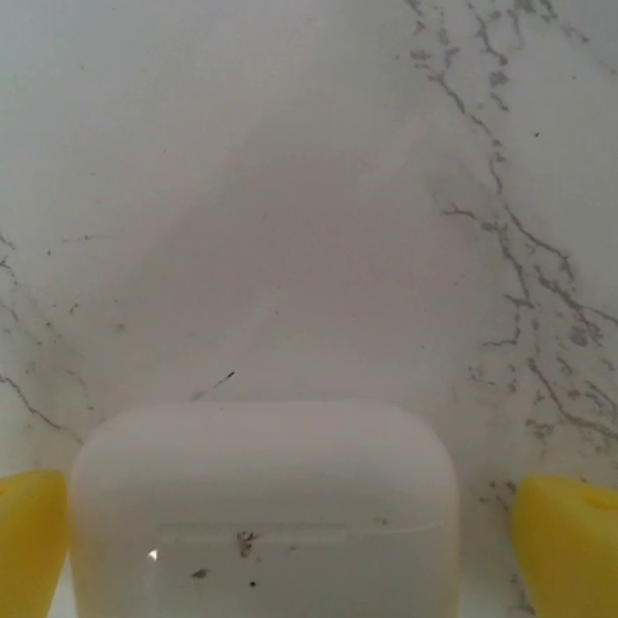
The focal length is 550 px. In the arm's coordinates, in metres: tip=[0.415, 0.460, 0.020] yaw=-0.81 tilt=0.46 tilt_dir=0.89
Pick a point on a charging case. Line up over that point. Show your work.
Charging case: at (262, 500)
Where the gripper would land: (292, 496)
Offset right in the picture ≈ -0.004 m
Offset up in the picture ≈ 0.006 m
Picture right, in the arm's axes = (cos(yaw), sin(yaw)) = (cos(-0.81), sin(-0.81)) = (0.689, -0.724)
Picture up, in the arm's axes = (-sin(yaw), cos(yaw)) = (0.724, 0.689)
Move = offset right × picture right + offset up × picture up = -0.004 × (0.689, -0.724) + 0.006 × (0.724, 0.689) = (0.002, 0.007) m
Goal = tip + move = (0.415, 0.460) + (0.002, 0.007) = (0.417, 0.467) m
Distance to move = √(0.002² + 0.007²) = 0.007 m
Lined up before moving (within 0.02 m)? 0.007 < 0.02, so yes
